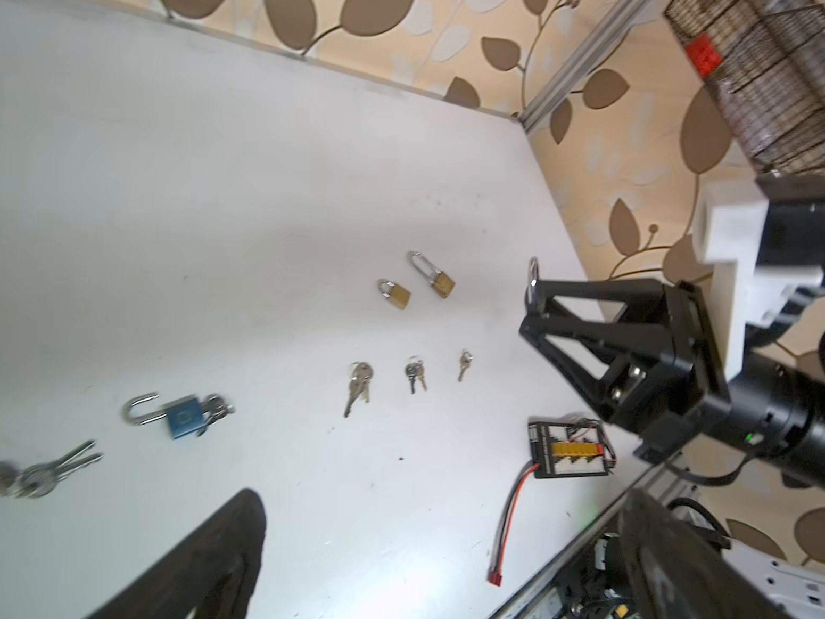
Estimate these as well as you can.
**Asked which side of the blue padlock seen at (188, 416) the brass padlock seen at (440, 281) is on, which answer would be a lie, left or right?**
left

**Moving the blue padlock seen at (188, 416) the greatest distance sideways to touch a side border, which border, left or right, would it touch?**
right

